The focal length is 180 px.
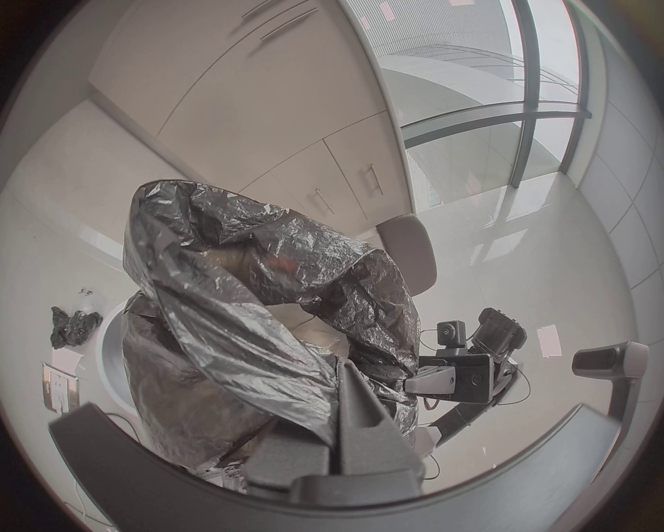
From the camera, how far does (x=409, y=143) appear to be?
88.5 centimetres

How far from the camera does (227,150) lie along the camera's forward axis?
1.565ft

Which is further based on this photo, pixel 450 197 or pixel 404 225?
pixel 450 197

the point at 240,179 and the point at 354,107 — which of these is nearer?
the point at 354,107

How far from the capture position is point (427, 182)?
126.8cm

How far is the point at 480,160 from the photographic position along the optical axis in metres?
1.042

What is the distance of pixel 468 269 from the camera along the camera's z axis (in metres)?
1.196

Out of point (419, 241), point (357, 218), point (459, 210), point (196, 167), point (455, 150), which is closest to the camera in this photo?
point (196, 167)

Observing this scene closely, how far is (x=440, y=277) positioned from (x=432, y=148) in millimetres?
957

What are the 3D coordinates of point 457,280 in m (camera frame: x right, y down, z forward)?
(0.968, 0.114, 1.210)

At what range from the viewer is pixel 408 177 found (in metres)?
0.642

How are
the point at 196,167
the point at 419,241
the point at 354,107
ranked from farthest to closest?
1. the point at 419,241
2. the point at 196,167
3. the point at 354,107

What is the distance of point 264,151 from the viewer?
0.509m

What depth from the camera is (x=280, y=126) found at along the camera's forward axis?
443 mm

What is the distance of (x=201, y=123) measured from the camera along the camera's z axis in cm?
37.5

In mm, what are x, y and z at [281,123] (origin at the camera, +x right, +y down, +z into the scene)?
(-151, -425, 436)

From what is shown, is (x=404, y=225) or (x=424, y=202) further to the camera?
(x=424, y=202)

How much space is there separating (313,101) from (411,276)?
760 millimetres

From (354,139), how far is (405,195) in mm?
346

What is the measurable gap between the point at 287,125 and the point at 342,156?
20.9 cm

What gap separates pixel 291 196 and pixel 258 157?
20.6 centimetres

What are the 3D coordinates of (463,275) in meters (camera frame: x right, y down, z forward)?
(1.027, 0.074, 1.198)

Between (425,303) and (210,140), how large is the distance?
1550mm
